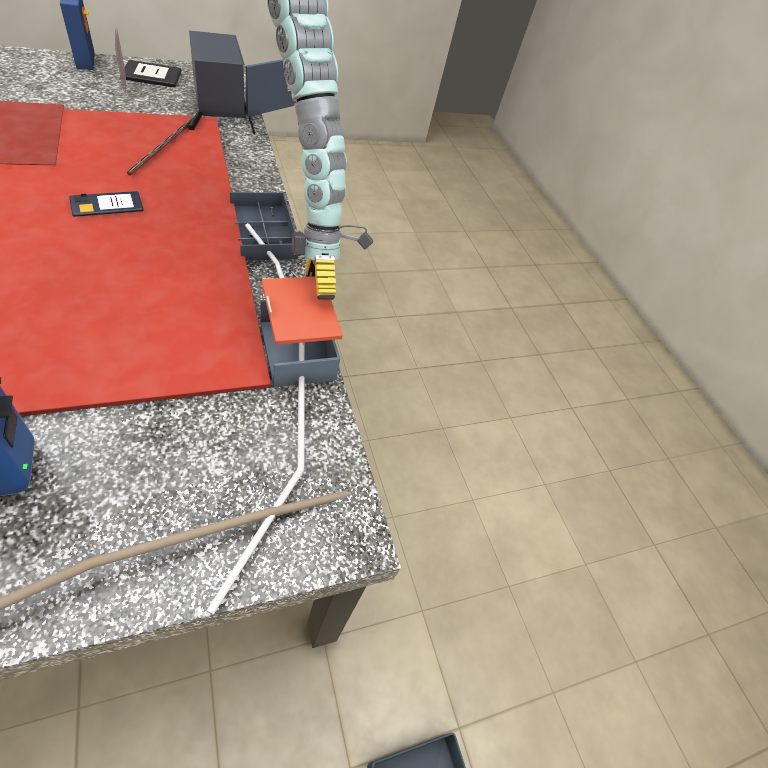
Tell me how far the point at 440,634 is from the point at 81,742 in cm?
92.2

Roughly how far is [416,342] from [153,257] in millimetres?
1231

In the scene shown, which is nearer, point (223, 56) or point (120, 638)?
point (120, 638)

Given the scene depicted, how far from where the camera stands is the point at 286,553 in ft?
2.66

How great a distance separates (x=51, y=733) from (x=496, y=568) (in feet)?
4.07

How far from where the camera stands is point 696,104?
2197 millimetres

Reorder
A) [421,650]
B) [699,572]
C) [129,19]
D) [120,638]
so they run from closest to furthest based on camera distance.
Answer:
[120,638]
[421,650]
[699,572]
[129,19]

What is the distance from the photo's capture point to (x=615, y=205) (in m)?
2.68

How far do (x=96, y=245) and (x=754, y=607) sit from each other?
226.3 cm

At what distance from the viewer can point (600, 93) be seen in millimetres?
2687

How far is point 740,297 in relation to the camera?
211.3 centimetres

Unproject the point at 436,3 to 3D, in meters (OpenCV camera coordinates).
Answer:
(0.282, -2.043, 2.700)

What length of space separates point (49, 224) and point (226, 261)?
1.317 feet

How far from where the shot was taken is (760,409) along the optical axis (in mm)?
2089

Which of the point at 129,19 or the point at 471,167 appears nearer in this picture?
the point at 129,19

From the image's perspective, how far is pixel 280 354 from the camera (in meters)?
1.05

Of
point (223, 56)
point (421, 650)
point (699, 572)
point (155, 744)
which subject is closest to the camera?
point (155, 744)

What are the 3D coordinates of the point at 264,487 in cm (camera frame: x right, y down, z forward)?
(-20.7, 18.0, 87.3)

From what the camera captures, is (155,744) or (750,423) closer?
(155,744)

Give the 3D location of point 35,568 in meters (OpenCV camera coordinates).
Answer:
(-0.506, 0.268, 0.730)

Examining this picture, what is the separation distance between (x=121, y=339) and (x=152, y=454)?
267 millimetres

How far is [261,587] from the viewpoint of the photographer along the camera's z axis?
30.40 inches

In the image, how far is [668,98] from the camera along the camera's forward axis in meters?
2.32
